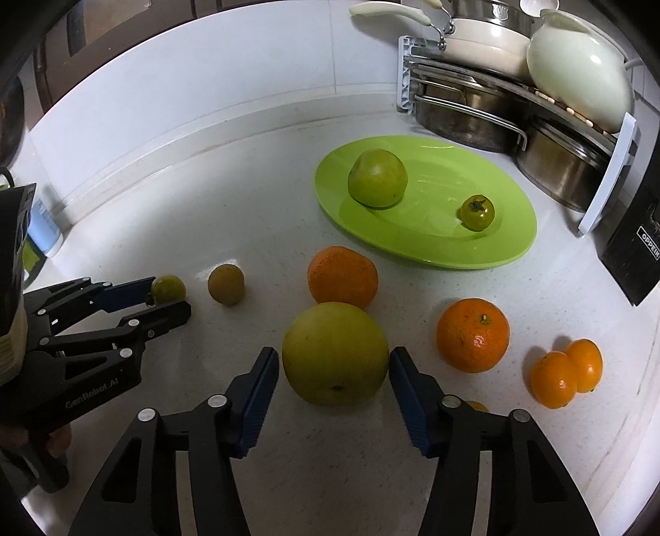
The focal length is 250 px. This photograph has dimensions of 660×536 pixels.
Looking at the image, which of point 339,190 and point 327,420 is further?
point 339,190

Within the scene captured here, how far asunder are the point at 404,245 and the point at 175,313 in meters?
0.16

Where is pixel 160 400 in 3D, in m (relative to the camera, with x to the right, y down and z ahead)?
(-0.113, 0.076, 0.124)

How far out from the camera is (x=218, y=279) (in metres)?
0.15

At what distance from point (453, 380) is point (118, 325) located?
196 mm

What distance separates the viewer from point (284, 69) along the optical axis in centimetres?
30.3

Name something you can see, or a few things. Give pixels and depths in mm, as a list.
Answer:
- oval lime-green plastic plate (507, 243): 164 mm
- small green tomato (477, 212): 172 mm
- green apple (378, 177): 178 mm
- large round yellow-green fruit (335, 352): 97 mm

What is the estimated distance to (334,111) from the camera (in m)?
0.38

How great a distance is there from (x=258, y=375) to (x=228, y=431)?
0.03 m

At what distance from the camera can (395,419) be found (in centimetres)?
11.7

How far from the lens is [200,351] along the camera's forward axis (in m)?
0.15

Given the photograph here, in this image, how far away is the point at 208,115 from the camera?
316 mm

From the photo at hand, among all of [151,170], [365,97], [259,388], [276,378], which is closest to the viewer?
[259,388]

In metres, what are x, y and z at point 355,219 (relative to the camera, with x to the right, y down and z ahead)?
(0.016, -0.048, 0.185)

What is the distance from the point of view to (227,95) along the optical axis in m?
0.30

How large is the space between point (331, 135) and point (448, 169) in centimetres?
18.2

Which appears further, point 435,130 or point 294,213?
point 435,130

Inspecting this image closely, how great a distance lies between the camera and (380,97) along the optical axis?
1.251ft
